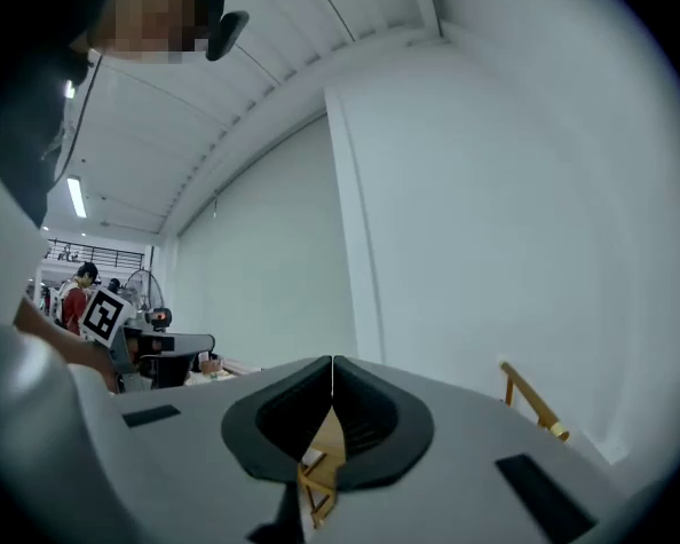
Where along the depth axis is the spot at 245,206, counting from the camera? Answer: 1405 mm
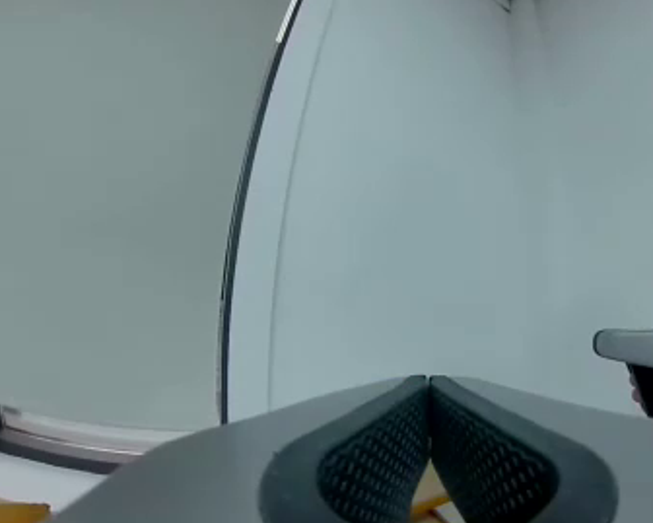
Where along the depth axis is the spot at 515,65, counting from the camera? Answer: 1016 mm
